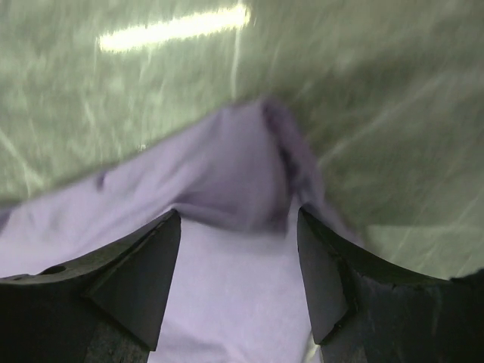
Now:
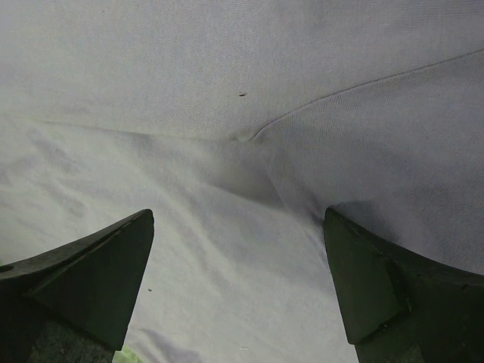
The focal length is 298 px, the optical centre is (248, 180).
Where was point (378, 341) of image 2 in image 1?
on the gripper
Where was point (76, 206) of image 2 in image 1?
hidden
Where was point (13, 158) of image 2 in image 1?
out of view
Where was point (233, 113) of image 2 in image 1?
hidden
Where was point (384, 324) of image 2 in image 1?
on the gripper
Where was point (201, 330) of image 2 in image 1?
out of view
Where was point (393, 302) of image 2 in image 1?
on the gripper
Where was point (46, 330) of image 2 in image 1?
on the gripper
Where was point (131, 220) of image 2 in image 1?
on the gripper
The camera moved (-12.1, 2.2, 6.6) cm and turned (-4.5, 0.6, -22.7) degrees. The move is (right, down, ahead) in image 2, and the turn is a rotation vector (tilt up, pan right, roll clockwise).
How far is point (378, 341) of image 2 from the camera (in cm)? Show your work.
Same point in image 1: it moves with the camera, so can't triangulate
Depth by eye ≈ 8.6 cm
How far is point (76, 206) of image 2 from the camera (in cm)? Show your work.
Same point in image 1: hidden, so can't triangulate
Depth by eye ≈ 23.9 cm
